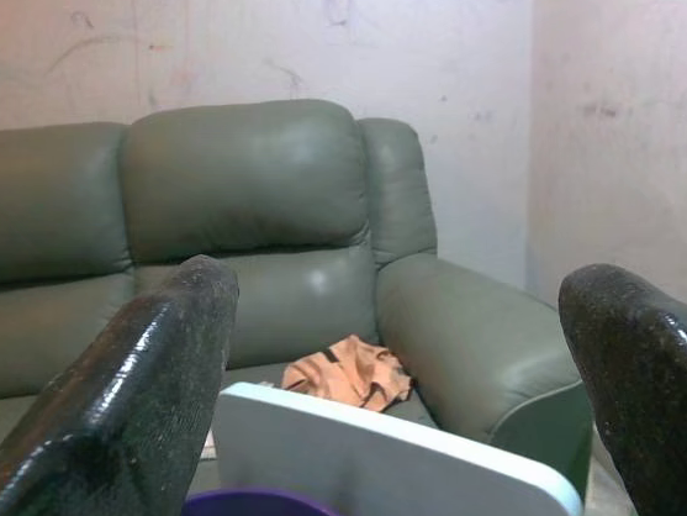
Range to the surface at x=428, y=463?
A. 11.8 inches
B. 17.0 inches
B.
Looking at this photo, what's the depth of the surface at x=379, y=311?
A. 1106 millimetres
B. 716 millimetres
A.
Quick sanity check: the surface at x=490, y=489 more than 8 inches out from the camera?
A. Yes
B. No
A.
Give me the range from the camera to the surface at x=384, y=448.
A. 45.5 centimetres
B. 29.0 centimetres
A.
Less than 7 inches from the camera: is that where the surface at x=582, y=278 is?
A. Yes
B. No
A.
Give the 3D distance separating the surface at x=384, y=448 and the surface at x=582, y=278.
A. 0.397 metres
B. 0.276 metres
A.
